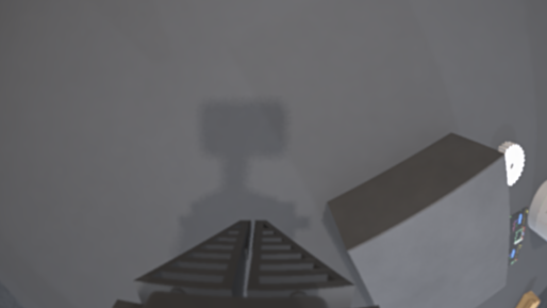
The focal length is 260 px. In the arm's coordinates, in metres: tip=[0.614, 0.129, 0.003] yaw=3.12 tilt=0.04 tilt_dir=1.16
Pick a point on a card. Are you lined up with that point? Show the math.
Card: pixel (516, 233)
Spot straight below the gripper: (259, 186)
Gap right in the picture ≈ 0.302 m
Gap up in the picture ≈ -0.073 m
Picture right, in the arm's axes = (cos(yaw), sin(yaw)) = (cos(3.12), sin(3.12)) = (-1.000, 0.022)
Picture up, in the arm's axes = (-sin(yaw), cos(yaw)) = (-0.022, -1.000)
Move = gap right × picture right + gap up × picture up = 0.302 × (-1.000, 0.022) + (-0.073) × (-0.022, -1.000) = (-0.300, 0.080) m
Goal = tip + move = (0.614, 0.129) + (-0.300, 0.080) = (0.314, 0.209) m
Distance to move = √((-0.300)² + 0.080²) = 0.310 m
Lined up (within 0.02 m)? 0.310 ≥ 0.02, so no
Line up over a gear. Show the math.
Gear: pixel (513, 160)
Spot straight below the gripper: (259, 186)
Gap right in the picture ≈ 0.236 m
Gap up in the picture ≈ 0.022 m
Picture right, in the arm's axes = (cos(yaw), sin(yaw)) = (cos(3.12), sin(3.12)) = (-1.000, 0.022)
Picture up, in the arm's axes = (-sin(yaw), cos(yaw)) = (-0.022, -1.000)
Move = gap right × picture right + gap up × picture up = 0.236 × (-1.000, 0.022) + 0.022 × (-0.022, -1.000) = (-0.236, -0.017) m
Goal = tip + move = (0.614, 0.129) + (-0.236, -0.017) = (0.378, 0.112) m
Distance to move = √((-0.236)² + (-0.017)²) = 0.237 m
Lined up before moving (within 0.02 m)? 0.237 ≥ 0.02, so no
